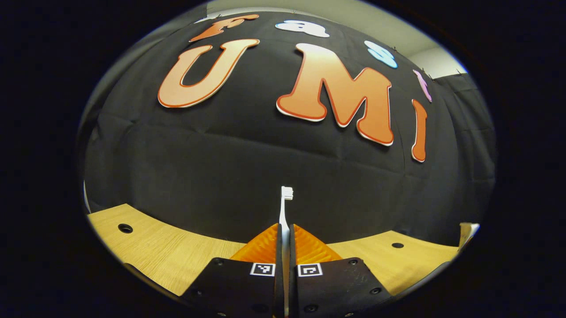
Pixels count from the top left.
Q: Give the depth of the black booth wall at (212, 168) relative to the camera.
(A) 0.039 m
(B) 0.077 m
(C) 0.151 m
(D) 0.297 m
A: D
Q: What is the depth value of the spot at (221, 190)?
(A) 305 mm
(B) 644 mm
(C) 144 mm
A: A
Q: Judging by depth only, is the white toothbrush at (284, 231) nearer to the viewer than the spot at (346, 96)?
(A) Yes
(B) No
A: A
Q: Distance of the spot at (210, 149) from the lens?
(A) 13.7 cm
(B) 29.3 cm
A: B
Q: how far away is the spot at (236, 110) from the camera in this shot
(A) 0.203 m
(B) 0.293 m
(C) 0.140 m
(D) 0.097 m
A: B
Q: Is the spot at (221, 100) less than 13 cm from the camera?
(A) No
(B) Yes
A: A
